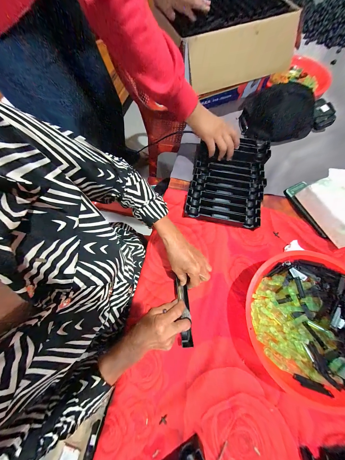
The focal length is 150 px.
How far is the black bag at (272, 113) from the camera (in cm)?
46.5
